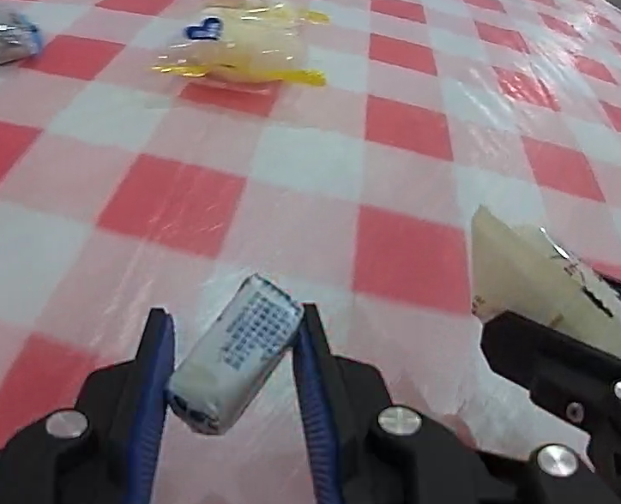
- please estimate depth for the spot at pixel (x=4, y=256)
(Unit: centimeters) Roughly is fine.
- The spot at pixel (x=4, y=256) sits about 19 centimetres away.
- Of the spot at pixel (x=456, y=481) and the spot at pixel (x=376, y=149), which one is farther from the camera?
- Probably the spot at pixel (x=376, y=149).
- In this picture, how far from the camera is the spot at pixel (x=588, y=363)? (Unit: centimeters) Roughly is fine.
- About 11 centimetres.
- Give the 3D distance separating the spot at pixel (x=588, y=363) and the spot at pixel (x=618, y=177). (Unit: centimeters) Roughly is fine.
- 28 centimetres or so.
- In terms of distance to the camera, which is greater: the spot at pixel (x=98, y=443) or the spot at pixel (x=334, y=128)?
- The spot at pixel (x=334, y=128) is farther.
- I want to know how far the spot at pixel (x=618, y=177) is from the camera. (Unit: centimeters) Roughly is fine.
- Close to 33 centimetres.
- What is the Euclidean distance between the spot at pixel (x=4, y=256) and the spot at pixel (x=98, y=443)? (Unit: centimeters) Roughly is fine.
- The distance is about 15 centimetres.
